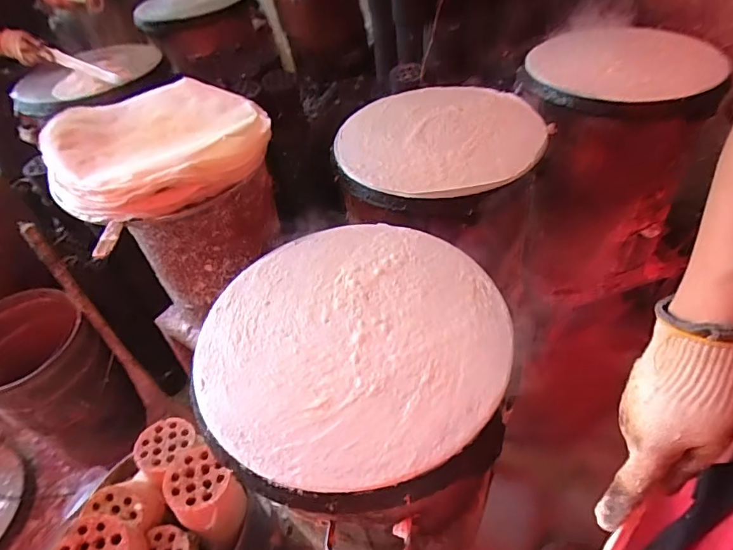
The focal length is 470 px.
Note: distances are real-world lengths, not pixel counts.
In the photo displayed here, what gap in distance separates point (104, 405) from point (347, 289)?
94.2 cm

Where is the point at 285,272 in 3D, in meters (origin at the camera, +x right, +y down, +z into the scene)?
(-0.113, -0.004, 0.658)

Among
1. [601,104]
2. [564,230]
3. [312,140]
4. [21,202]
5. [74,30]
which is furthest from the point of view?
[74,30]

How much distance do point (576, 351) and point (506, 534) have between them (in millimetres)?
599

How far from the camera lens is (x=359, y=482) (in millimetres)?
452

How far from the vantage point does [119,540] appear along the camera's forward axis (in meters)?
0.636

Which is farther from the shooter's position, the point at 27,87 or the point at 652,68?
the point at 27,87

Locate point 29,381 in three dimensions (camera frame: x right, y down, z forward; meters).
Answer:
(-0.781, 0.246, 1.095)

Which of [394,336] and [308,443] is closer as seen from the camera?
[308,443]

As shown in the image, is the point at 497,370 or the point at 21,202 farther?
the point at 21,202

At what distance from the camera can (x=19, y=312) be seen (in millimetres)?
1180

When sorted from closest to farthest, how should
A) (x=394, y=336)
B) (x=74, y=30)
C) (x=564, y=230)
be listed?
(x=394, y=336), (x=564, y=230), (x=74, y=30)

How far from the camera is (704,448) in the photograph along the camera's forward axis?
331mm

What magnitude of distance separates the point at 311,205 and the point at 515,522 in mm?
961

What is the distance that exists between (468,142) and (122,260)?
923mm

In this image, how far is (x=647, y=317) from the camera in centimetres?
148.7

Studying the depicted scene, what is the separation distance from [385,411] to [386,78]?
3.785ft

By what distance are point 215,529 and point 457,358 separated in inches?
19.39

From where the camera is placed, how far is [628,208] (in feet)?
3.462

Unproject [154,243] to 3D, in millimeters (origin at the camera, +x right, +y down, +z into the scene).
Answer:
(-399, -60, 890)

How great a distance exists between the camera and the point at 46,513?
4.144 ft

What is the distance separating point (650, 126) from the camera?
91.5cm

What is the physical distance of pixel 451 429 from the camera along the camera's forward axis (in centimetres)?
47.7
